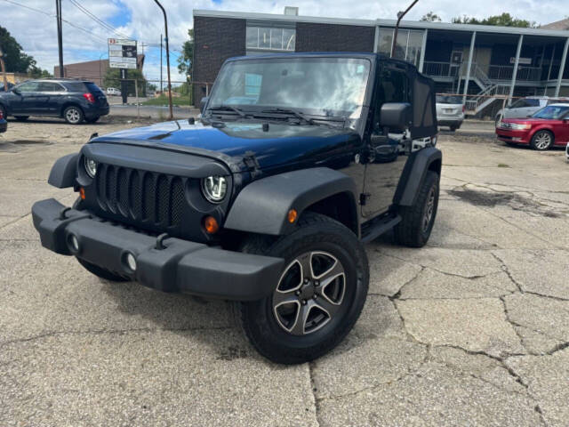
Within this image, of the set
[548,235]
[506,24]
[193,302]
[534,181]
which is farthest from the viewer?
[506,24]

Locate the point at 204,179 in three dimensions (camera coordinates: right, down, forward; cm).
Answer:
(-42, -18, 227)

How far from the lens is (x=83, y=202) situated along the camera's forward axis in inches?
114

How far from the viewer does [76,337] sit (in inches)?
106

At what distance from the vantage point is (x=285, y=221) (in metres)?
2.05

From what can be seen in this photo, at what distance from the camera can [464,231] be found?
17.3ft

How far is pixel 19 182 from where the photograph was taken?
275 inches

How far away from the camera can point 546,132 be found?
13.9 m

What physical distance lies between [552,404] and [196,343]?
6.43 feet

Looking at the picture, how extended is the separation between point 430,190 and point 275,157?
8.34 ft

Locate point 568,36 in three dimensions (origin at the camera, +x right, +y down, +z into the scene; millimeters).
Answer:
(20612, -12806, 31609)

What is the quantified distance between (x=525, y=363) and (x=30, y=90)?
18.4m

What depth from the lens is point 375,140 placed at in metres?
3.34

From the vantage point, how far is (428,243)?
4777 mm

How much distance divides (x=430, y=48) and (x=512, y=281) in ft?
113

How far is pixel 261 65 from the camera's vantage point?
3.68 m

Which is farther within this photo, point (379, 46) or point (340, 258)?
point (379, 46)

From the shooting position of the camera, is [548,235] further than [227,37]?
No

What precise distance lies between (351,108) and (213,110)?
1.20m

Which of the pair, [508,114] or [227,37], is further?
[227,37]

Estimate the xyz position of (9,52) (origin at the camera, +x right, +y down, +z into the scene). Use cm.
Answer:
(-4524, -2653, 7162)

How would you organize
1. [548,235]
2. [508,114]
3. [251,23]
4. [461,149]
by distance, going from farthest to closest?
[251,23]
[508,114]
[461,149]
[548,235]

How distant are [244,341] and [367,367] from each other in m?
0.76
